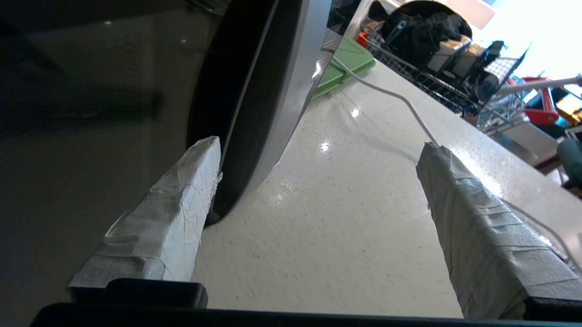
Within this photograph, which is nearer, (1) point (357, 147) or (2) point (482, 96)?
(1) point (357, 147)

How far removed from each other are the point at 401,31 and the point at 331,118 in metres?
0.85

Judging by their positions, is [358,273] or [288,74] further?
[358,273]

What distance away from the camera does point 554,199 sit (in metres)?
0.62

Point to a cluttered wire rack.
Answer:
(432, 46)

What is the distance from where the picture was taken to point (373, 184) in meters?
0.44

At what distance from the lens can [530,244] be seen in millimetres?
79

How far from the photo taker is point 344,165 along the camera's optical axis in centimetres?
43.6

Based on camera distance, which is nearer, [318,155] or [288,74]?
[288,74]

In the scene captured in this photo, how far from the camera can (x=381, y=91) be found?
0.61 m

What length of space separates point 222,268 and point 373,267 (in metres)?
0.18

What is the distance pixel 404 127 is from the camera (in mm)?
562

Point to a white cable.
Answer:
(391, 93)

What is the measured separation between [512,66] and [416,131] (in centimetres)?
74.9

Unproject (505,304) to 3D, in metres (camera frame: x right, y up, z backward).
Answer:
(0.053, -0.035, -0.073)

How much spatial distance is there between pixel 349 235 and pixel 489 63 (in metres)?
1.05

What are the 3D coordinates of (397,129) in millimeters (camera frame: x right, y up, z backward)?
(197, 67, -550)

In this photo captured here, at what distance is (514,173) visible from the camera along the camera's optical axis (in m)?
0.62

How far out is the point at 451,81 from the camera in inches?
45.57

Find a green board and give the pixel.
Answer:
(350,64)
